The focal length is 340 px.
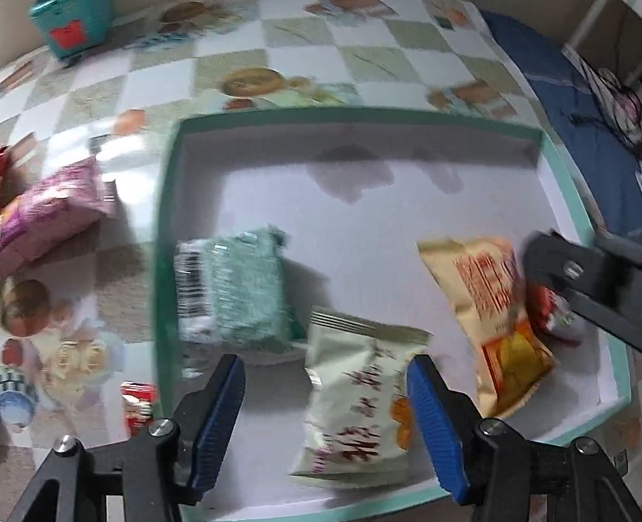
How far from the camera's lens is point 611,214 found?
25.0 centimetres

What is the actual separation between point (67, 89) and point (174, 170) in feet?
0.670

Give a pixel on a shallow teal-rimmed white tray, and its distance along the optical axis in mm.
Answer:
[358,113], 214 mm

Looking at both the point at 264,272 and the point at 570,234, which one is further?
the point at 570,234

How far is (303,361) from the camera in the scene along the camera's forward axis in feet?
0.569

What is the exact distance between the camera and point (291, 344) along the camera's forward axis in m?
0.155

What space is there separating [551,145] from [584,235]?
0.080 meters

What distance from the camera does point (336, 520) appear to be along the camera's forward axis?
0.121 m

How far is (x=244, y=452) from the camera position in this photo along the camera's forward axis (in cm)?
15.3

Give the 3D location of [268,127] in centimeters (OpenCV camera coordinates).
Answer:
(-3.4, -8.7, 21.0)

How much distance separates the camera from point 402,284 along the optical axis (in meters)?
0.195

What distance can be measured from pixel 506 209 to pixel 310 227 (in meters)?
0.148

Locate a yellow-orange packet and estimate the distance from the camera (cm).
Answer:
(489,314), 15.6 cm

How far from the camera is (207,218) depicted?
7.74 inches

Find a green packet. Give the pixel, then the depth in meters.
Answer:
[236, 290], 0.155 meters

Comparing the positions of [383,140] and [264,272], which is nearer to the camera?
[264,272]

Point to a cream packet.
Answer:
(358, 403)

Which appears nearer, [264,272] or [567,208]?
[264,272]

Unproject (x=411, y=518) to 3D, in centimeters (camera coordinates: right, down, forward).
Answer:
(5.1, 14.3, 14.6)

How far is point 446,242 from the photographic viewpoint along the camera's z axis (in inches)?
7.14

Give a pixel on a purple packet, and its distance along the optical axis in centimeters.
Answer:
[45, 217], 15.2 centimeters

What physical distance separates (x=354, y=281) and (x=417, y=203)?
0.233ft

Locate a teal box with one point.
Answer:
(71, 17)
